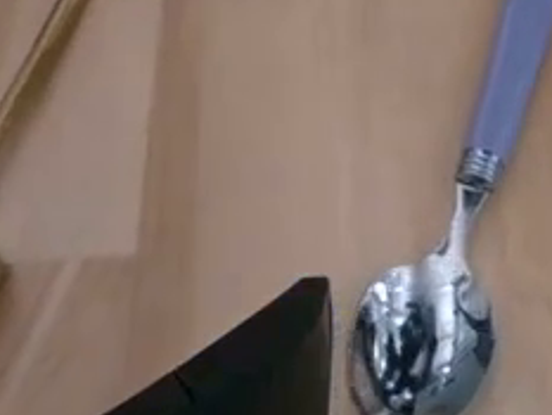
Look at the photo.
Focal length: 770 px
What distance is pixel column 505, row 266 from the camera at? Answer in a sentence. Looking through the camera, pixel column 505, row 266 is about 19.6 cm away.
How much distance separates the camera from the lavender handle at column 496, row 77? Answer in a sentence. The picture puts the lavender handle at column 496, row 77 at a depth of 22.2 cm.
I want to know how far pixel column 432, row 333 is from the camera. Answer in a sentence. Relative to the camera, pixel column 432, row 333 sits at a depth of 17.7 cm.
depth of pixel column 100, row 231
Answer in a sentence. In camera coordinates, pixel column 100, row 231 has a depth of 21.4 cm.
